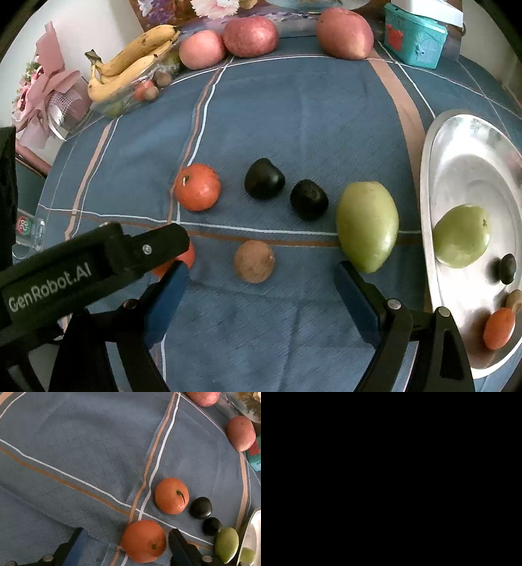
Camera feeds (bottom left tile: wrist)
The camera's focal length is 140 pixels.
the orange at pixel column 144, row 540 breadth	0.038 m
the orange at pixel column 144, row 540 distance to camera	0.106 m
